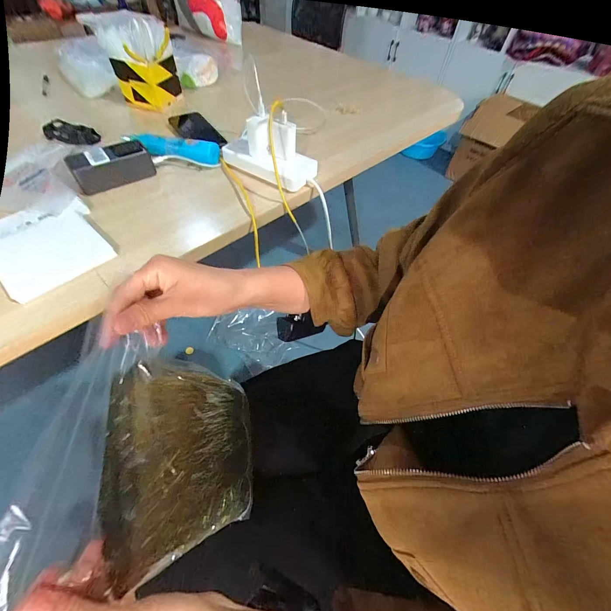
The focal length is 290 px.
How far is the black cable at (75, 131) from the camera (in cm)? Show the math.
Edges: (42, 127), (101, 139)
Actual size ~ 12.9 cm
Size in the image = sqrt((101 - 42)**2 + (139 - 127)**2) = 60 px
Depth = focal length * actual size / size in the image = 290 * 12.9 / 60 = 62.4 cm
